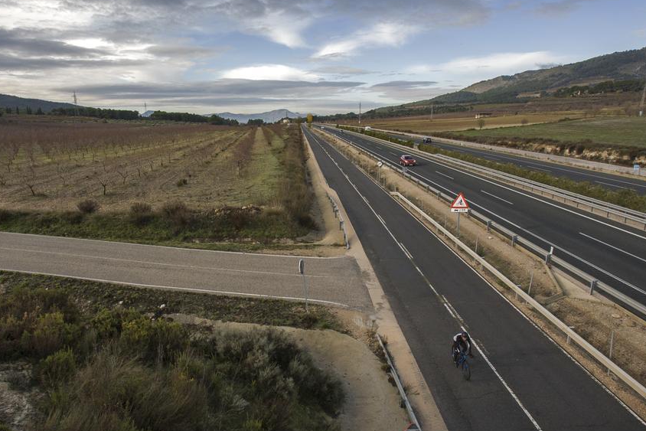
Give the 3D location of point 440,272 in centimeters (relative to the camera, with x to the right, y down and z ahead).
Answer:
(520, 258, 1933)

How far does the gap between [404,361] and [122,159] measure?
5383 cm

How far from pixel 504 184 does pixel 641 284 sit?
24.8 metres

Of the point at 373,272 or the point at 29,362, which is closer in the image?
the point at 29,362

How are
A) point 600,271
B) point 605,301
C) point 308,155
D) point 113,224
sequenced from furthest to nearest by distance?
point 308,155 → point 113,224 → point 600,271 → point 605,301

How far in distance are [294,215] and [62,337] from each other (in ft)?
59.1

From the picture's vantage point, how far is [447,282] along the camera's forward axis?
18.2m

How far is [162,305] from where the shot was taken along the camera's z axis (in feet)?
50.0

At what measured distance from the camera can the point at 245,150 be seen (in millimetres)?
67315

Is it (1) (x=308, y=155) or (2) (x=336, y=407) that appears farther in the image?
(1) (x=308, y=155)

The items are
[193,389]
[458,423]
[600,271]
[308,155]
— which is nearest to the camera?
[193,389]

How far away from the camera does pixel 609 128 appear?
252 ft

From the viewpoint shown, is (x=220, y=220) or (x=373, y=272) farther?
(x=220, y=220)

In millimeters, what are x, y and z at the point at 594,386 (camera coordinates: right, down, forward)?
(7039, 4467, 11509)

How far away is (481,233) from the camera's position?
24857 millimetres

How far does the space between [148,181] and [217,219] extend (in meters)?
18.5

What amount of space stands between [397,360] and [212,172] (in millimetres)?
38458

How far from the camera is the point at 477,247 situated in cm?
2217

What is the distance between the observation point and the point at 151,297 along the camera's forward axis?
1594cm

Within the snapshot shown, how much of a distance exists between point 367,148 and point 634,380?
6966 centimetres

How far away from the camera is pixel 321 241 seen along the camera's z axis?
24231 millimetres

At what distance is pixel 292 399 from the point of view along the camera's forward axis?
9664mm

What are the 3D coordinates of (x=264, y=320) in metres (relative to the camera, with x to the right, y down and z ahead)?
(-2.09, 3.69, 14.72)
